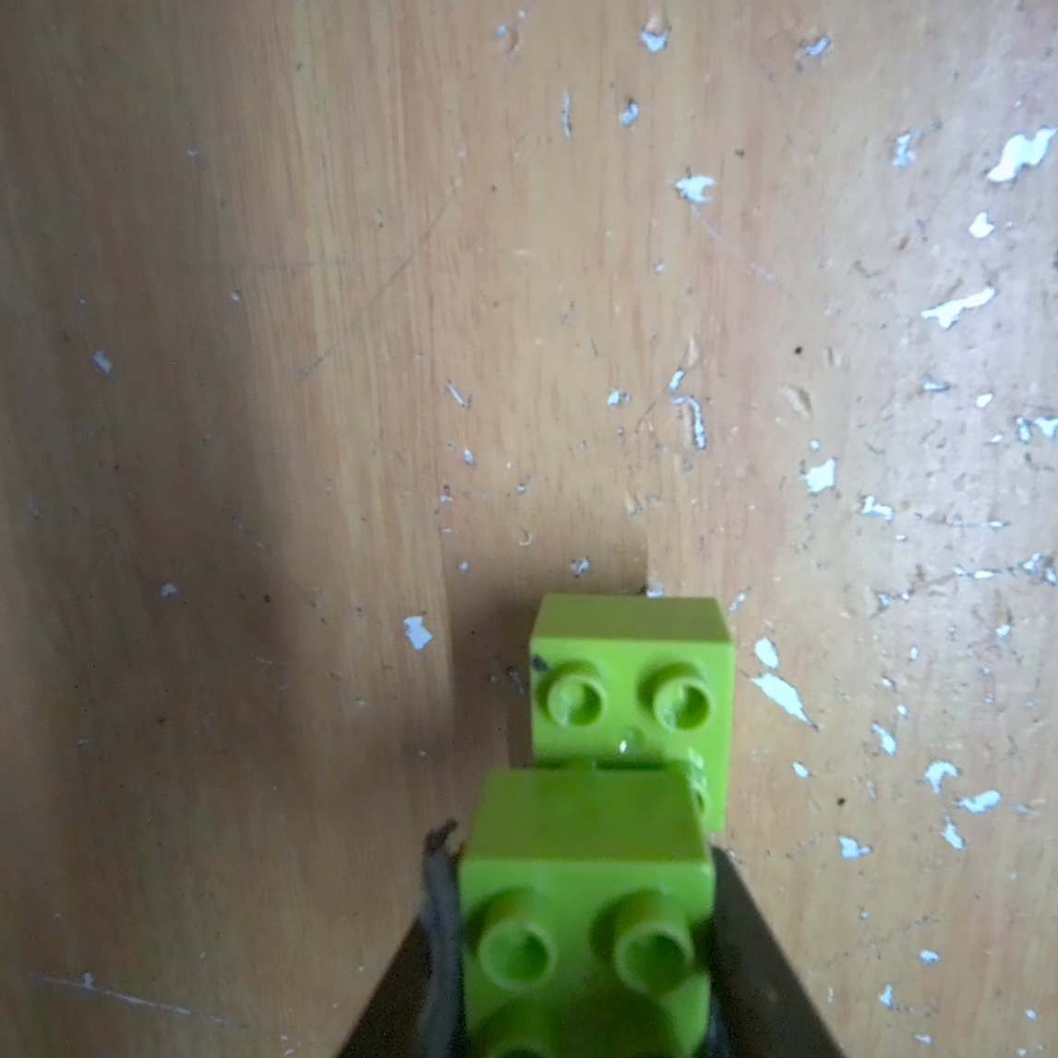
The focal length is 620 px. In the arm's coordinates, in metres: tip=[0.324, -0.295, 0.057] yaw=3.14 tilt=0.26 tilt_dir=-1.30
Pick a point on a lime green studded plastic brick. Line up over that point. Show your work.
Lime green studded plastic brick: at (587, 868)
Going straight down, the gripper lands at: (576, 879)
Offset right in the picture: about 0.003 m
Offset up in the picture: about 0.019 m
Picture right, in the arm's axes = (cos(yaw), sin(yaw)) = (cos(3.14), sin(3.14)) = (-1.000, 0.002)
Picture up, in the arm's axes = (-sin(yaw), cos(yaw)) = (-0.002, -1.000)
Move = offset right * picture right + offset up * picture up = 0.003 * (-1.000, 0.002) + 0.019 * (-0.002, -1.000) = (-0.003, -0.019) m
Goal = tip + move = (0.324, -0.295) + (-0.003, -0.019) = (0.321, -0.314) m
Distance to move = sqrt((-0.003)^2 + (-0.019)^2) = 0.019 m
Lined up already (within 0.02 m)? 0.019 < 0.02, so yes
